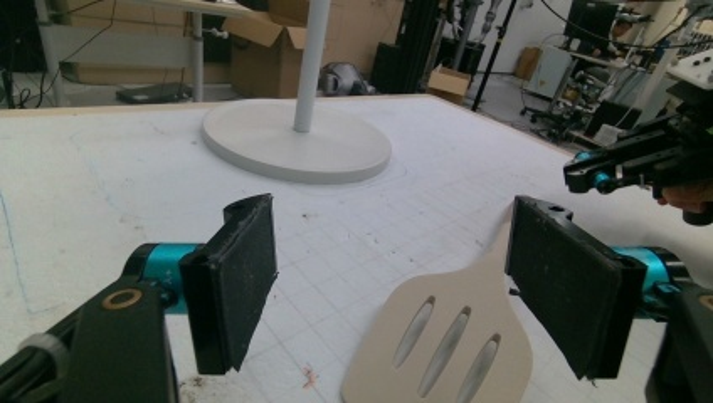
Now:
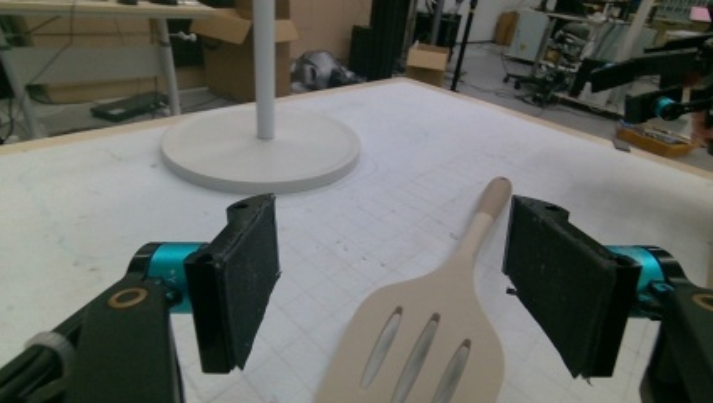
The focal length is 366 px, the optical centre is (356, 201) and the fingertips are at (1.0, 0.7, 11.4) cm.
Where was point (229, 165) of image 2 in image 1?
[266, 150]
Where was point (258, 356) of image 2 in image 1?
[292, 326]
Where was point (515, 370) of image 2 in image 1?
[538, 372]
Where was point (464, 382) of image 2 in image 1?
[492, 375]
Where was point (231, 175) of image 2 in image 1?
[267, 160]
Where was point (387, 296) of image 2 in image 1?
[419, 286]
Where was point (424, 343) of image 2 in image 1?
[454, 333]
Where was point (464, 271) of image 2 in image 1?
[492, 273]
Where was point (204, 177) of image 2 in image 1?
[243, 158]
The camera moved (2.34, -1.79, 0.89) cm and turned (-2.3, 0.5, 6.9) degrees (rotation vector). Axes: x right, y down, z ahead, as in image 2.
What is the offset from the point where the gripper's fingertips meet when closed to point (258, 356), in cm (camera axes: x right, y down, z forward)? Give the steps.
In image 1: (292, 326)
Lens distortion: small
With the camera's turn undone = (292, 326) rotated by (2.3, -0.5, -6.9) degrees = (304, 317)
Parallax in x = 304 - 258 = 46 px
Pixels from centre = 304 - 356 = -52 px
Depth = (focal length * move right - pixels from centre * move ahead) / parallax = (366 * 2.34 - (-52) * 0.89) / 46 = (856.44 - (-46.28)) / 46 = 902.72 / 46 = 19.6 cm
Right of the camera = (x - centre x) * depth / focal length = (258 - 356) * 19.6 / 366 = -5.2 cm
Down from the camera = (y - centre y) * depth / focal length = (356 - 201) * 19.6 / 366 = 8.3 cm
Offset = (right, down, depth) - fingertips = (-5.2, 8.3, 19.6) - (1.0, 0.7, 11.4) = (-6.2, 7.6, 8.2) cm
Between the fingers? no
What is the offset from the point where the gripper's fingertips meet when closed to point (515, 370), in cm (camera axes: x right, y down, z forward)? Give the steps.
In image 1: (538, 372)
Lens distortion: small
With the camera's turn undone = (538, 372) rotated by (2.3, -0.5, -6.9) degrees = (549, 332)
Parallax in y = 332 - 370 = -38 px
Pixels from centre = 332 - 201 = 131 px
Depth = (focal length * move down - pixels from centre * move ahead) / parallax = (366 * (-1.79) - 131 * 0.89) / (-38) = (-655.14 - 116.59) / (-38) = -771.73 / (-38) = 20.3 cm
Right of the camera ~ 8.9 cm
Down from the camera ~ 9.5 cm
Offset = (right, down, depth) - fingertips = (8.9, 9.5, 20.3) - (1.0, 0.7, 11.4) = (7.9, 8.8, 8.9) cm
Between the fingers? no
